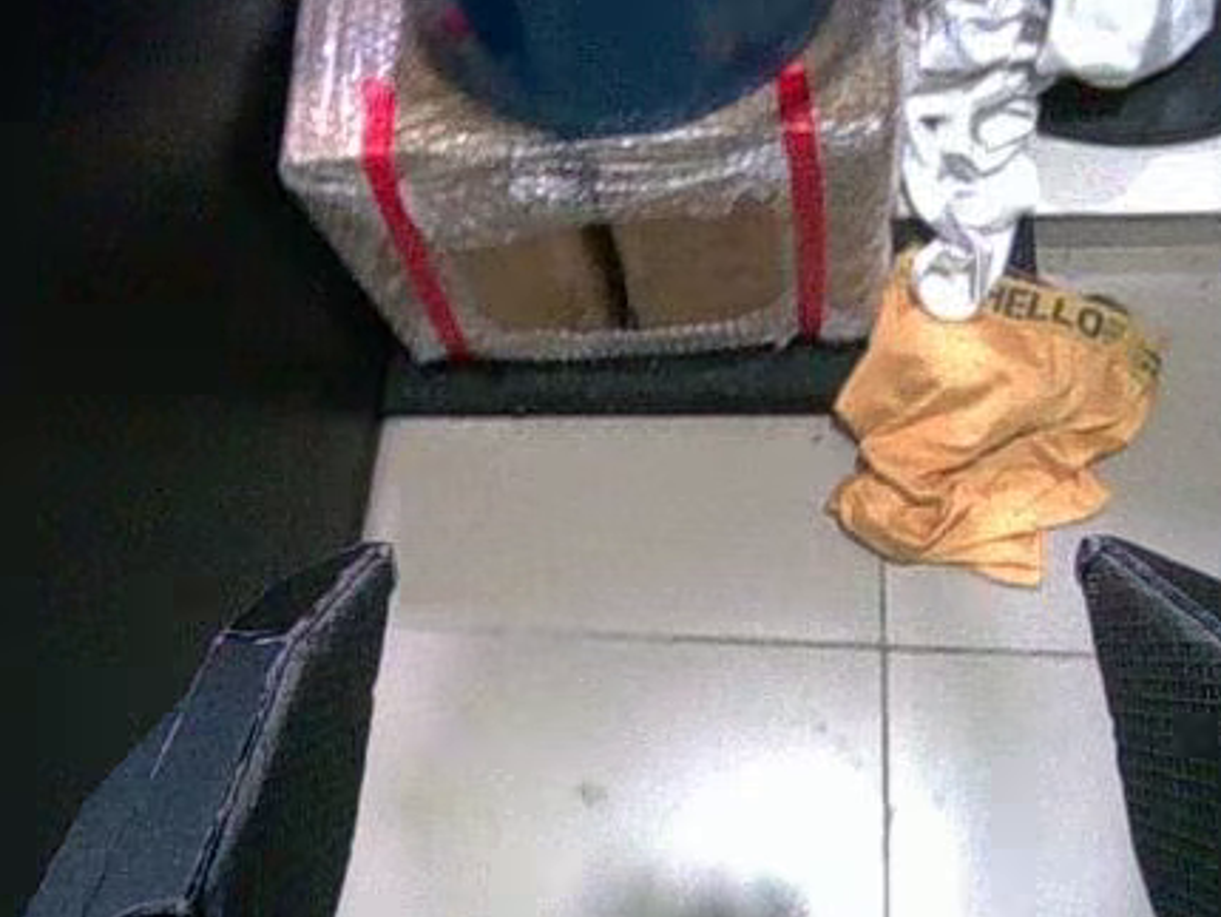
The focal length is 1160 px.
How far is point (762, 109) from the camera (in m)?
0.58
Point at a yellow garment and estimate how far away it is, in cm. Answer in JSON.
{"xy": [983, 418], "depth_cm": 72.6}
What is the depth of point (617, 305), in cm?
72.9
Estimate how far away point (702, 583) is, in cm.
76.7
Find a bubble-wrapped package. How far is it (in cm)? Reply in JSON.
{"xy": [504, 239], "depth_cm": 64.5}
